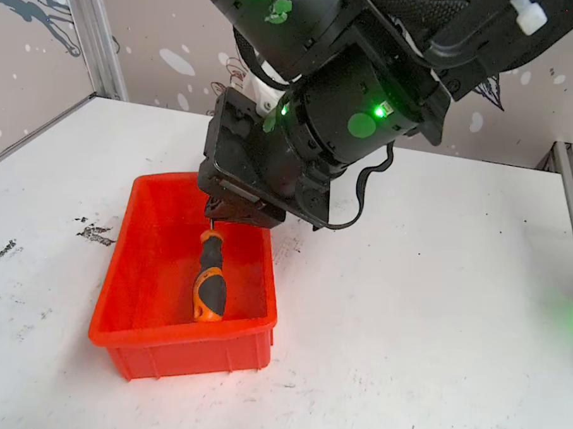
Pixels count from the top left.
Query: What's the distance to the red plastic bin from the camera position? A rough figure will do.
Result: 379 millimetres
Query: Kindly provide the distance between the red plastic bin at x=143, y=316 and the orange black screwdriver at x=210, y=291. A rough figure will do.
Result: 93 millimetres
